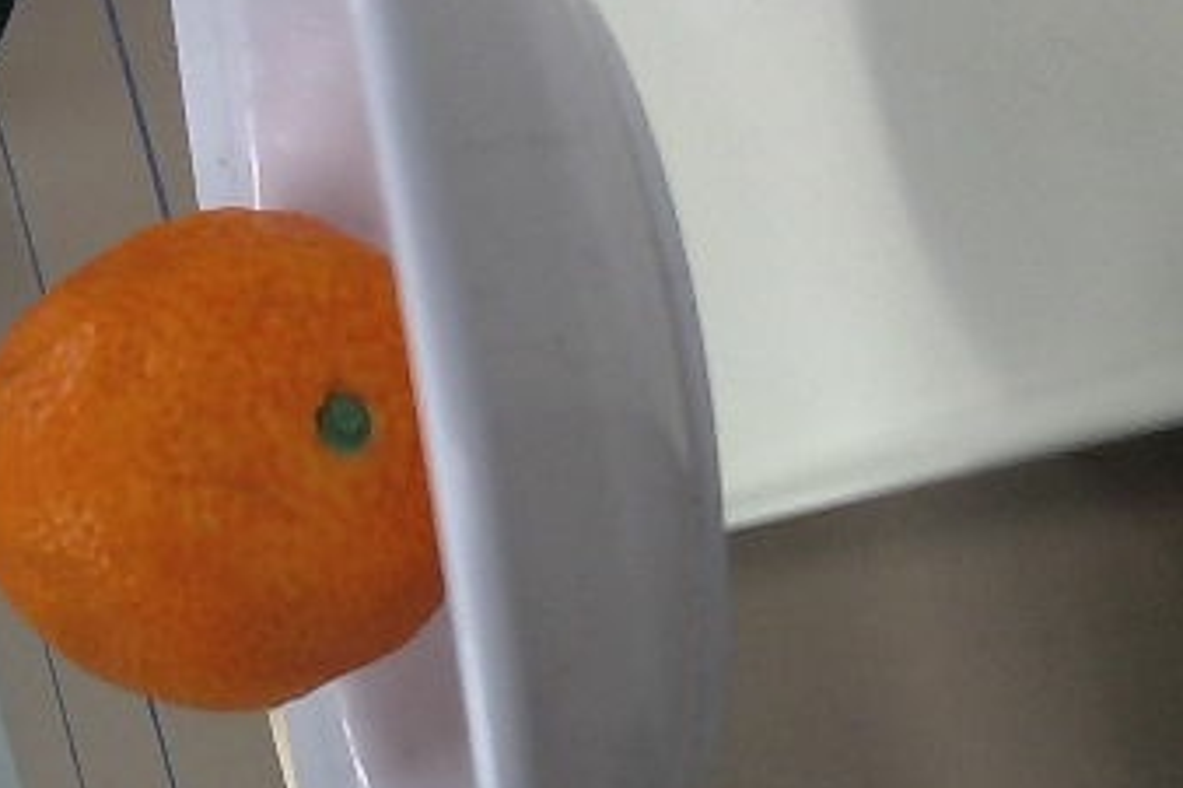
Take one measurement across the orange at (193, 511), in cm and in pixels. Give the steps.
Physical size ≈ 4.9 cm
Edge pixels: (148, 230), (225, 708)
Size in pixels = sqrt((225 - 148)^2 + (708 - 230)^2) = 484 px
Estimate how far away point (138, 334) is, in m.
0.154
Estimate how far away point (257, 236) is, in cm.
16.4
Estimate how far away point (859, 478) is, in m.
0.344
